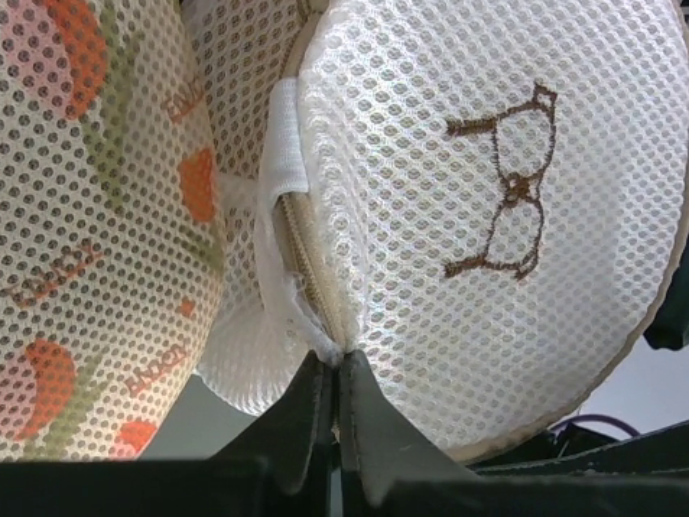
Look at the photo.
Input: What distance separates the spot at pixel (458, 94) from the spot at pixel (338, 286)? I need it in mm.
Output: Measured point to point, the spot at pixel (458, 94) and the spot at pixel (338, 286) are 60 millimeters apart.
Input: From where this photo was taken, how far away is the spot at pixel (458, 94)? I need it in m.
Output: The spot at pixel (458, 94) sits 0.148 meters from the camera.
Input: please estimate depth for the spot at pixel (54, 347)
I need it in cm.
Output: From the viewpoint of this photo, the spot at pixel (54, 347) is 13.6 centimeters away.
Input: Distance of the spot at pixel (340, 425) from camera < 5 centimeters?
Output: No.
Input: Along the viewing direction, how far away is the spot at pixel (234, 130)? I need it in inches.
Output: The spot at pixel (234, 130) is at a depth of 6.4 inches.
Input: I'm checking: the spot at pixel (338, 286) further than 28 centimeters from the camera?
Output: No.
